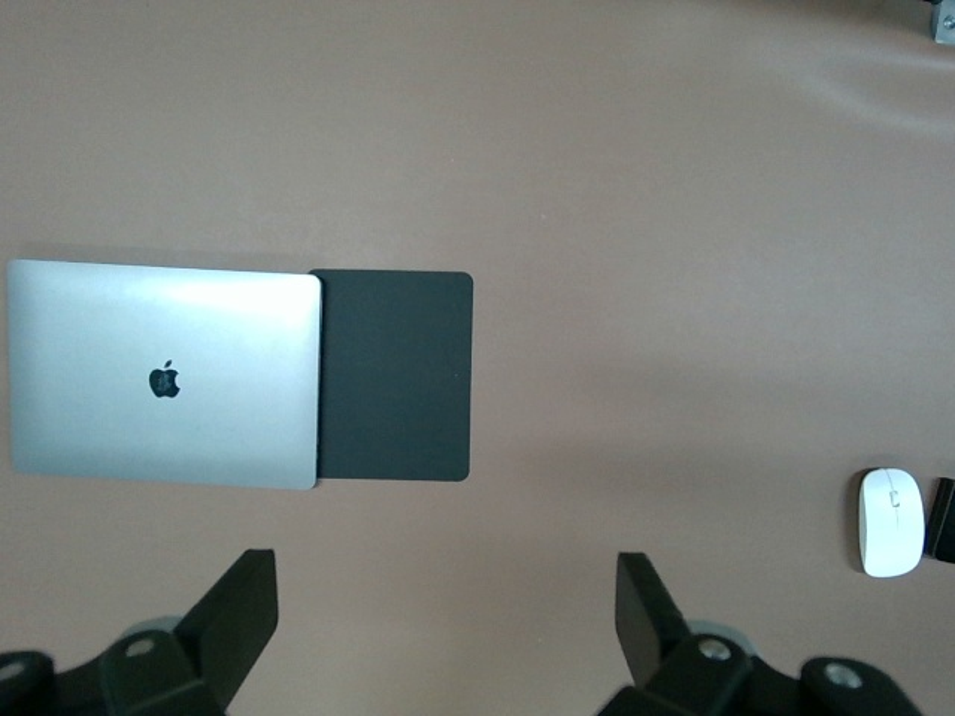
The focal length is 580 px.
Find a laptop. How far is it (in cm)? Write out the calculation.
Position in the image: (154, 373)
Edge pixels: (10, 366), (318, 382)
Span in pixels = sqrt((318 - 10)^2 + (382 - 366)^2) = 308 px
Actual span ≈ 30.3 cm
Distance = focal length * actual span / span in pixels = 580 * 30.3 / 308 = 57.1 cm
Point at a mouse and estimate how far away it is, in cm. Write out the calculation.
Position in the image: (890, 498)
Edge pixels: (892, 469), (892, 576)
Span in pixels = 576 - 469 = 107 px
Actual span ≈ 10.8 cm
Distance = focal length * actual span / span in pixels = 580 * 10.8 / 107 = 58.5 cm
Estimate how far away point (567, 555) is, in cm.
59.0
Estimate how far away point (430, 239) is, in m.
0.56
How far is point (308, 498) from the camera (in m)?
0.58
